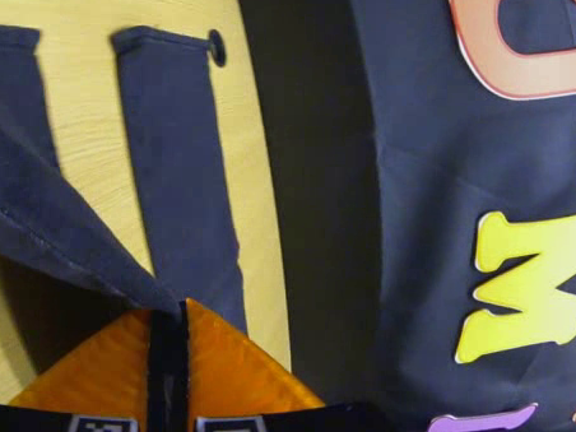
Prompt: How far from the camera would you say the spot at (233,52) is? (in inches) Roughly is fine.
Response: 21 inches

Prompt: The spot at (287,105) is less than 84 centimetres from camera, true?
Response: yes

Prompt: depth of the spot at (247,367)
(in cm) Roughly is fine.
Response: 11 centimetres

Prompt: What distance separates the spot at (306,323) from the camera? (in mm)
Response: 773 millimetres

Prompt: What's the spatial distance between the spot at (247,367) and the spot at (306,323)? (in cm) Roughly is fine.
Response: 69 centimetres

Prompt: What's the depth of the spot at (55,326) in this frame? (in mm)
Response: 210 millimetres

